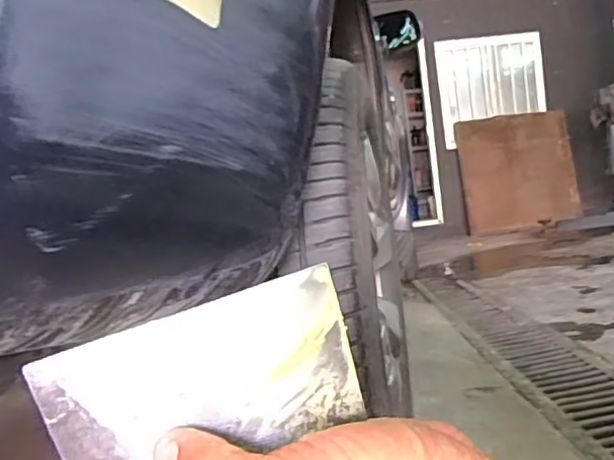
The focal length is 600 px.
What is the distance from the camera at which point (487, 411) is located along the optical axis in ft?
4.274

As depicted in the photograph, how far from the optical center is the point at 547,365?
1621mm

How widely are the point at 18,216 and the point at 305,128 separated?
0.313 metres

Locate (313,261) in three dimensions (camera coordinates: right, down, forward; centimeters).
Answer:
(1.0, 3.7, 68.8)

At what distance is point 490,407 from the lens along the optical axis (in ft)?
4.346

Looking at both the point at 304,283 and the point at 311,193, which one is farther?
the point at 311,193

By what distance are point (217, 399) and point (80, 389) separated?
5.2 centimetres

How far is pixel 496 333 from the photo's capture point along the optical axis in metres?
2.038

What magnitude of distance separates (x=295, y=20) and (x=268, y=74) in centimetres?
7.3

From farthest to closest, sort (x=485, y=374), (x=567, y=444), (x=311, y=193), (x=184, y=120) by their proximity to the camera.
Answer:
(x=485, y=374) → (x=567, y=444) → (x=311, y=193) → (x=184, y=120)

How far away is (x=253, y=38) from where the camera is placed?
47.4cm

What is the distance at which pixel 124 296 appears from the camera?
0.424 meters

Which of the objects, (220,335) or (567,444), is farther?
(567,444)

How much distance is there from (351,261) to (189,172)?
0.314 metres

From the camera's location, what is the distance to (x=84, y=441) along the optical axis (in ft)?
0.792

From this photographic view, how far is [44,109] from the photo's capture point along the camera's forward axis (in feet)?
1.035

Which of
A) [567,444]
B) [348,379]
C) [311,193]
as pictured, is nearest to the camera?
[348,379]

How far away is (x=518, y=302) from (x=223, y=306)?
8.065 ft

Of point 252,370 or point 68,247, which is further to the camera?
point 68,247

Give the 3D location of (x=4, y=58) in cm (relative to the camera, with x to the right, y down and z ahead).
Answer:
(-12.9, -7.4, 29.7)

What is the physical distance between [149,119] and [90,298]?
0.115 metres

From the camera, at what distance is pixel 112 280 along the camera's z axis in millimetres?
399

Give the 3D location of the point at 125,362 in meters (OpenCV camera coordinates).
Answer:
(-0.070, 0.053, 0.251)
